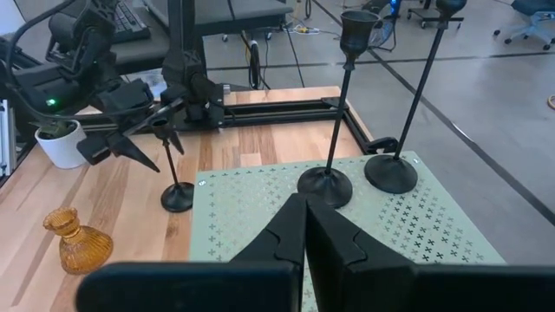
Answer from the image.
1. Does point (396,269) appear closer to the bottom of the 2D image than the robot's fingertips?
yep
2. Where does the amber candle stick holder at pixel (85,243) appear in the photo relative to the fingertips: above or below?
below
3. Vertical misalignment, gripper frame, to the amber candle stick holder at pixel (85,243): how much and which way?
down by 20.1 centimetres
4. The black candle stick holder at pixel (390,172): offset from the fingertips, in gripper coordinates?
right by 13.2 centimetres; down by 8.8 centimetres; forward by 23.4 centimetres
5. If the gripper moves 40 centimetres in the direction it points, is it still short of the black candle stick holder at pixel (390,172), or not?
nope
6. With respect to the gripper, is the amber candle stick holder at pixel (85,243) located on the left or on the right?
left
